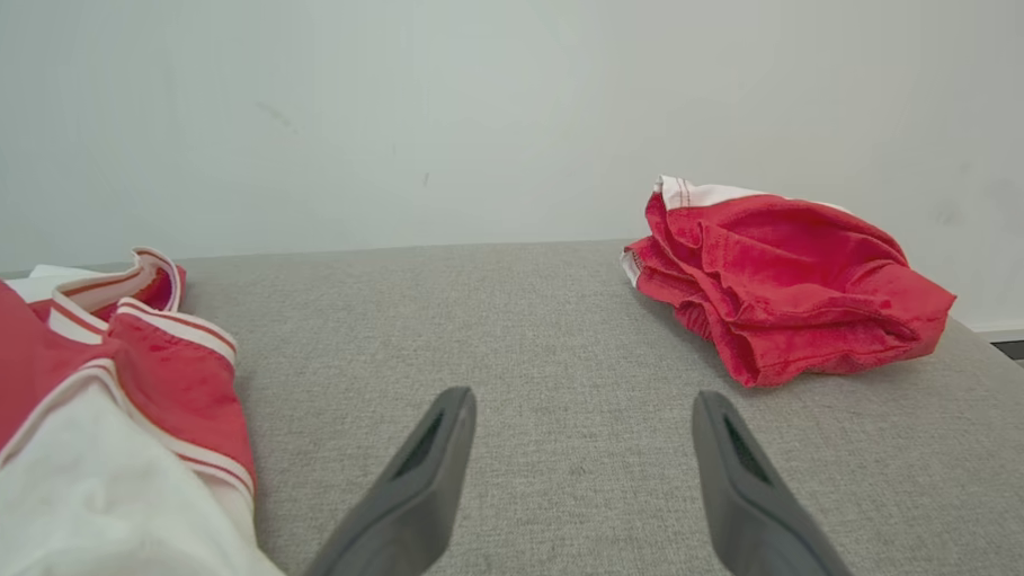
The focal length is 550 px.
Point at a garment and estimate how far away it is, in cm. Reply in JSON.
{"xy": [63, 475], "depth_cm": 15.6}
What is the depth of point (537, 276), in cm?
39.2
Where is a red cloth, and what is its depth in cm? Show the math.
Location: (723, 251)
Endpoints: (624, 265), (944, 324)
Size in the image = sqrt((944 - 624)^2 + (324 - 265)^2) = 325 px
Actual size: about 18.6 cm
Depth = focal length * actual size / size in the image = 550 * 18.6 / 325 = 31.5 cm
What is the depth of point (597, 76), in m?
0.652
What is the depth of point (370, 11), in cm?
58.6
